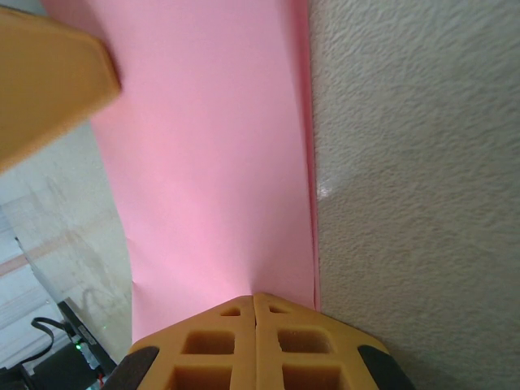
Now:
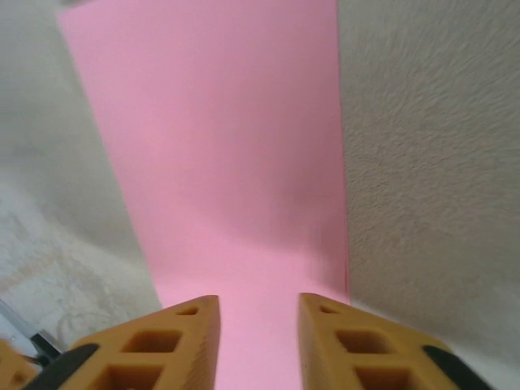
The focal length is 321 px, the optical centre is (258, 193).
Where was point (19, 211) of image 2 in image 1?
[32, 184]
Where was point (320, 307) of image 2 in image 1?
on the gripper
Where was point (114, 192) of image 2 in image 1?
[98, 167]
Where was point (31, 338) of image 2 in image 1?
[58, 304]
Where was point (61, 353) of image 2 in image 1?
[83, 322]
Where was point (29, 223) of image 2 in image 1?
[41, 196]
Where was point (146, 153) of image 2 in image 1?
[118, 124]
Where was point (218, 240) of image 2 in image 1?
[193, 230]
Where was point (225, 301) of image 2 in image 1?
[205, 298]
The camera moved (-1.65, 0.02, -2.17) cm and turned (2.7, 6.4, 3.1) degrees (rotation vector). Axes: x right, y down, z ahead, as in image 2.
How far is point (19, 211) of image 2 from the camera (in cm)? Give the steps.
Match in image 1: (32, 184)
Lens distortion: small
Without the rotation = (32, 184) rotated by (-2.7, -6.4, -3.1) degrees = (-26, 213)
Disparity in x = -26 - 19 = -45 px
Pixels from centre = -26 - 258 = -284 px
Depth = (focal length * move right - pixels from centre * move ahead) / disparity = (321 * (-1.65) - (-284) * (-2.17)) / (-45) = (-529.65 - 616.28) / (-45) = -1145.93 / (-45) = 25.5 cm
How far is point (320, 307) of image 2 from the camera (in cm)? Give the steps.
Match in image 1: it moves with the camera, so can't triangulate
Depth by eye ~ 8.2 cm
